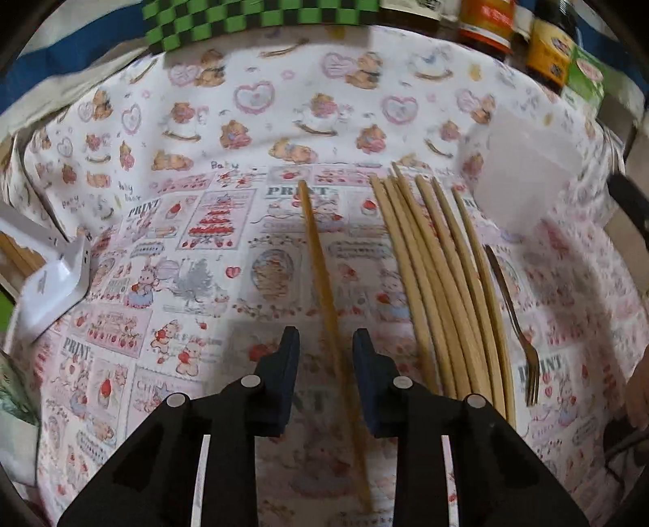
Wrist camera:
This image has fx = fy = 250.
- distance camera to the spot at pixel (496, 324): 12.8cm
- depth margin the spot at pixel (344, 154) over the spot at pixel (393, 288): 8.1cm
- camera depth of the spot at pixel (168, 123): 17.1cm
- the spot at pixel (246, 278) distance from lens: 15.4cm
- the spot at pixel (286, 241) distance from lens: 17.3cm
